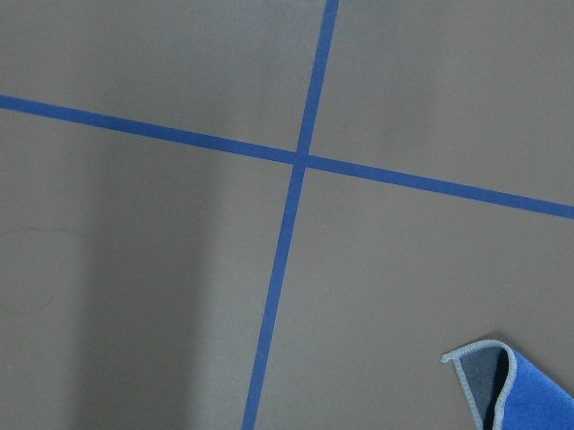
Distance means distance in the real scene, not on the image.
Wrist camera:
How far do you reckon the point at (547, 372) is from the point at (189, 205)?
My estimate is 31.4 cm.

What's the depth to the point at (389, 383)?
Roughly 35.9 cm from the viewpoint.

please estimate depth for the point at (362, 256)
It's roughly 35.3 cm from the lens.

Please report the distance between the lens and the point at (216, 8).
About 33.8 cm.

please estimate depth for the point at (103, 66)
Approximately 33.7 cm.

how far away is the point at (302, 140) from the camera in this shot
Estimated at 34.6 cm.

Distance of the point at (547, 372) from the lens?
36.3 cm.

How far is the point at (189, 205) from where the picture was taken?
About 34.5 cm.

